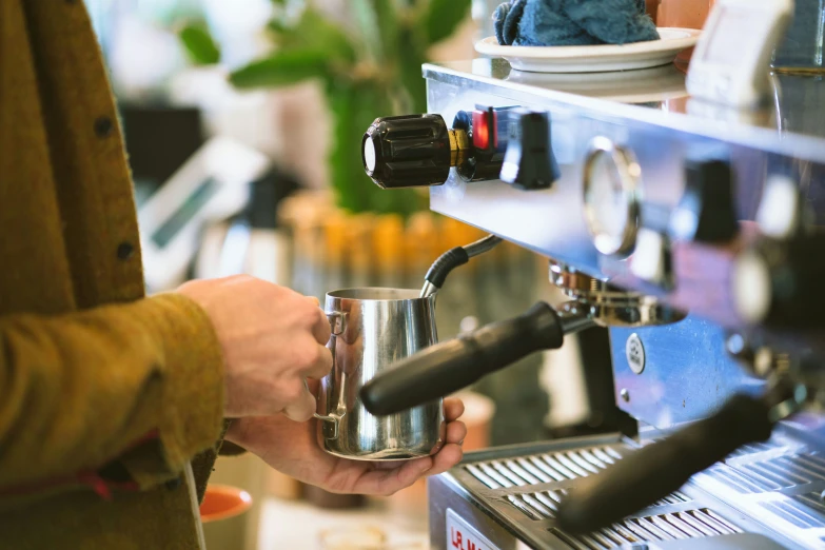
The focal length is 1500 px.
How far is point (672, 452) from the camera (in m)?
0.762
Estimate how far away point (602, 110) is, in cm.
83.2
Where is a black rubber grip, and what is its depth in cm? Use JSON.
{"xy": [663, 467], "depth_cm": 75.9}
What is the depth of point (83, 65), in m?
0.899
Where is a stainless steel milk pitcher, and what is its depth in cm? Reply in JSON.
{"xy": [366, 358], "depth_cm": 100.0}
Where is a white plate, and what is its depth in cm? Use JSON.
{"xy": [593, 53], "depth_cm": 92.1}
